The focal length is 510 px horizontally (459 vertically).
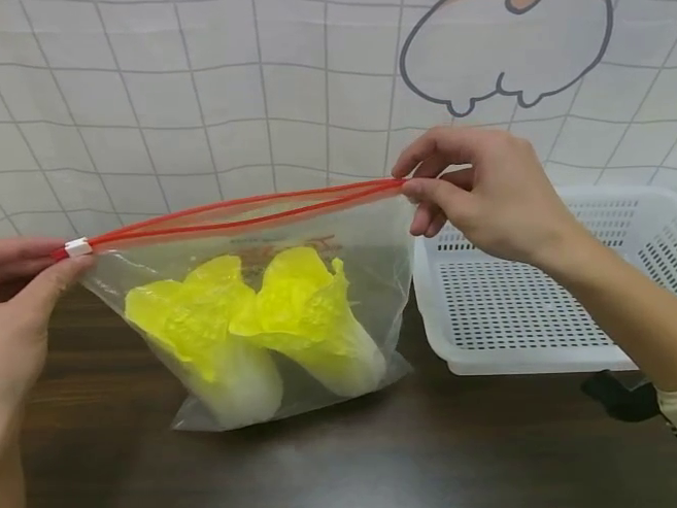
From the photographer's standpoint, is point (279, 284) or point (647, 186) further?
point (647, 186)

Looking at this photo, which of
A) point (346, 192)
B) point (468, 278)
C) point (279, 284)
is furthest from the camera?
point (468, 278)

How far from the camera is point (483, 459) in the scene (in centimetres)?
48.2

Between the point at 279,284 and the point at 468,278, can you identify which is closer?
the point at 279,284

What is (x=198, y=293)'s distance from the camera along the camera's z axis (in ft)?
1.273

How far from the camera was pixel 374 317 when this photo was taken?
0.525 m

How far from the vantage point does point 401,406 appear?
538mm

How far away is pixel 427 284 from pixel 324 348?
15.7 centimetres

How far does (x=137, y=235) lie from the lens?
1.177 feet

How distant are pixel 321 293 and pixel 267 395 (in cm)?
13.9

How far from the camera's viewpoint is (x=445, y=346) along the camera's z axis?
1.570 ft

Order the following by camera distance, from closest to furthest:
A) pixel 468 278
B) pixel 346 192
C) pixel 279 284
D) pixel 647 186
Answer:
pixel 346 192
pixel 279 284
pixel 468 278
pixel 647 186

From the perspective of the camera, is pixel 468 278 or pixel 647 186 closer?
pixel 468 278

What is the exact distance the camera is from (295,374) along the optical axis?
0.509m

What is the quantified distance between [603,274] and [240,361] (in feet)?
0.947

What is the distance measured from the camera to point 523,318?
1.663 ft

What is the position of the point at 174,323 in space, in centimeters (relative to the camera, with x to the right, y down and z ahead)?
(-12.4, 5.8, 39.6)

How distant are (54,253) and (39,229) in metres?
0.407

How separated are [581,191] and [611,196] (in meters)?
0.039

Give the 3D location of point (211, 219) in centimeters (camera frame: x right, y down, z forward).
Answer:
(-9.3, -2.8, 37.9)

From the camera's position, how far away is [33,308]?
32.5cm

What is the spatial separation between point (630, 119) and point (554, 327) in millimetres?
283

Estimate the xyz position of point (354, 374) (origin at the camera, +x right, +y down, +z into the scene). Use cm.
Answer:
(1.5, 12.4, 47.2)
